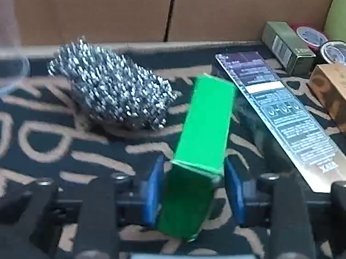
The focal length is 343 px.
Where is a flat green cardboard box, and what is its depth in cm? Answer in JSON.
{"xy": [203, 134], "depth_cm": 13.3}
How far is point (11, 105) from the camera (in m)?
0.202
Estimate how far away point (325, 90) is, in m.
0.267
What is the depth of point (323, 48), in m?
0.301
